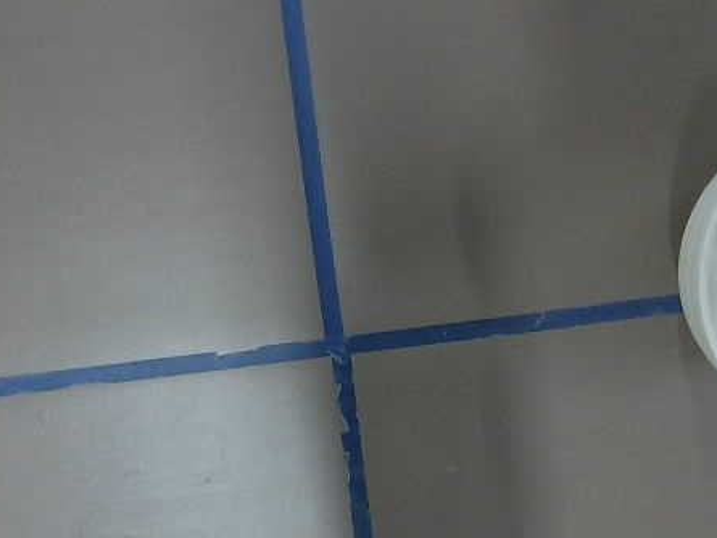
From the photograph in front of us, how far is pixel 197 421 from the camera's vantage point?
1.262 feet

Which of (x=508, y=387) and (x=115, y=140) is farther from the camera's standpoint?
(x=508, y=387)

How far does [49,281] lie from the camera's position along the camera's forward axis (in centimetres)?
37.3

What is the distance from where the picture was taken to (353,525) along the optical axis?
1.296ft

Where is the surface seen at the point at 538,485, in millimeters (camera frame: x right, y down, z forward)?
(96, 115, 397)

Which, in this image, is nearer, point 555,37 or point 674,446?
point 555,37

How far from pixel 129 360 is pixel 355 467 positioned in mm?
131

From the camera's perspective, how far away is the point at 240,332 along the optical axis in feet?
1.25

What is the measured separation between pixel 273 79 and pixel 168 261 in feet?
0.34

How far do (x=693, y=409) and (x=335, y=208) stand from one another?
8.47 inches

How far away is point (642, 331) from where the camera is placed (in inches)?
15.40

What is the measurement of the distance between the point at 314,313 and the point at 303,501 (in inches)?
4.03

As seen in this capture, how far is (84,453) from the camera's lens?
0.38 metres

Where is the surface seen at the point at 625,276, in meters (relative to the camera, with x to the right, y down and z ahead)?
(0.136, 0.004, 0.388)

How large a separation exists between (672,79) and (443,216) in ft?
0.42

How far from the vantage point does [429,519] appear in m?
0.40

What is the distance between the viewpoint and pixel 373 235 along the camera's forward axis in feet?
1.24

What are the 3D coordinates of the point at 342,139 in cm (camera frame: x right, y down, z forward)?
(-0.8, -6.4, 37.2)

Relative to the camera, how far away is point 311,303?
381mm

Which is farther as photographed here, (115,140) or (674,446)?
(674,446)

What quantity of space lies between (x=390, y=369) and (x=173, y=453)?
4.84 inches
